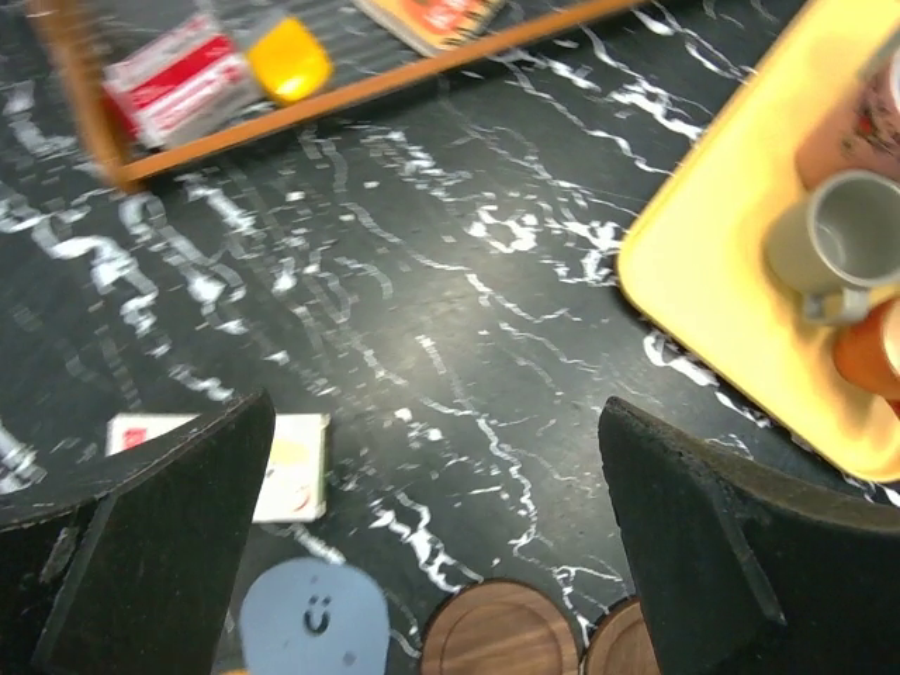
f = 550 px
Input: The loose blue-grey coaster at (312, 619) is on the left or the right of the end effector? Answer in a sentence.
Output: Relative to the gripper, the loose blue-grey coaster at (312, 619) is on the left.
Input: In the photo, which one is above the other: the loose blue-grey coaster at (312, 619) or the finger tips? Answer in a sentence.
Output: In the photo, the finger tips are above the loose blue-grey coaster at (312, 619).
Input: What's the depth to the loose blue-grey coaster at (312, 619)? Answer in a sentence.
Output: The range from the camera to the loose blue-grey coaster at (312, 619) is 12.2 in.
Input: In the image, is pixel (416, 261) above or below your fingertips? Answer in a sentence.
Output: In the image, pixel (416, 261) is above the fingertips.
